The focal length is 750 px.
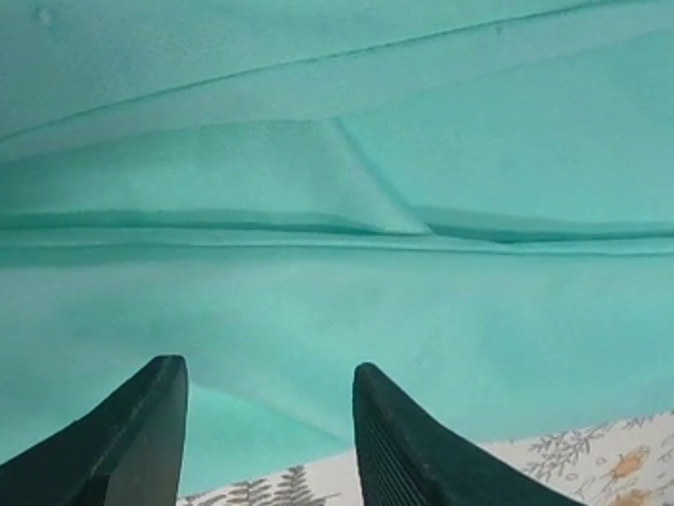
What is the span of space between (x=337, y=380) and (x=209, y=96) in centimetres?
10.4

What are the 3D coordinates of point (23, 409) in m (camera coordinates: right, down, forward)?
(-0.087, 0.043, 0.199)

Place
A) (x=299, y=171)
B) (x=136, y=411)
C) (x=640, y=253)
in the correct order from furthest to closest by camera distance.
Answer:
(x=640, y=253) > (x=299, y=171) > (x=136, y=411)

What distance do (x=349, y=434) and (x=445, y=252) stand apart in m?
0.069

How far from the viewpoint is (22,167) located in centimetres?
16.7

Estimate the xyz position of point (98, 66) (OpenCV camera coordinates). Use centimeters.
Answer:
(-4.9, -3.8, 15.1)

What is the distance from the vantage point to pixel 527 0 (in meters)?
0.200

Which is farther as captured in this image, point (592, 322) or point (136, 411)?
point (592, 322)

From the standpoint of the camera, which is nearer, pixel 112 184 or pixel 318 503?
pixel 112 184

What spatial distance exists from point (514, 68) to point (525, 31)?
0.034 feet

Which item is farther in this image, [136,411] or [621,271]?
[621,271]

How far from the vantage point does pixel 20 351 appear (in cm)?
19.0

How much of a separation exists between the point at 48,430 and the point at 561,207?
171 mm

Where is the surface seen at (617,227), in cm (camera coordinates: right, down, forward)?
(9.4, -0.8, 26.2)

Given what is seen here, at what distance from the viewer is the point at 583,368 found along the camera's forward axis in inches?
11.51

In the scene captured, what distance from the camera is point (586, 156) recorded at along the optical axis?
0.786ft

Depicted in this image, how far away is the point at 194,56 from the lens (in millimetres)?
165

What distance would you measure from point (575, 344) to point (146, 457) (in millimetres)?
215

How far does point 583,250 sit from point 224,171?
13.0 cm

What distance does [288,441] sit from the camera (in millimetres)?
241

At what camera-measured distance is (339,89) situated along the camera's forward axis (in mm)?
186

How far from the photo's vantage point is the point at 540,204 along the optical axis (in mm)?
242

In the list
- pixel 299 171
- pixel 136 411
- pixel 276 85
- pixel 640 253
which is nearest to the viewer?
pixel 136 411
